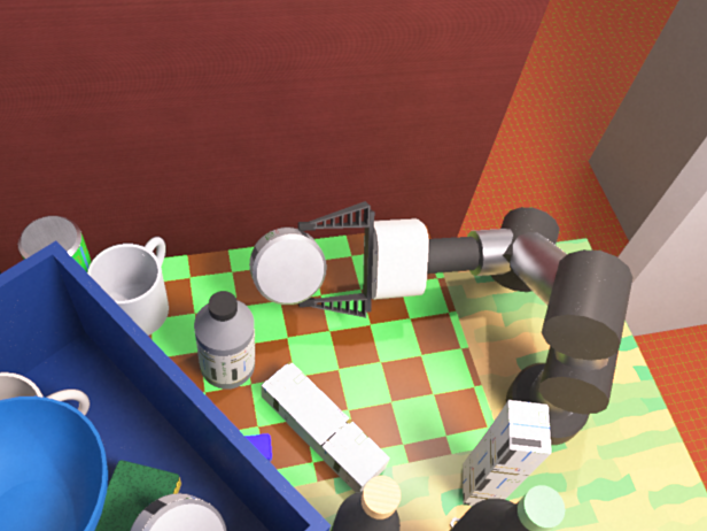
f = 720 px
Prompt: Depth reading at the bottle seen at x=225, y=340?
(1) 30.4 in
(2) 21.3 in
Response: (1) 30.4 in

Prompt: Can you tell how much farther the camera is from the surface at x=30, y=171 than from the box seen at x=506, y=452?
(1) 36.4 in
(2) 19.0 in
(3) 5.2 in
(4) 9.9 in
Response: (2) 19.0 in

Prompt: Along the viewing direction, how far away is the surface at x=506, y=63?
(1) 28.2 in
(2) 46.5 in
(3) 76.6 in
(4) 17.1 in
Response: (2) 46.5 in

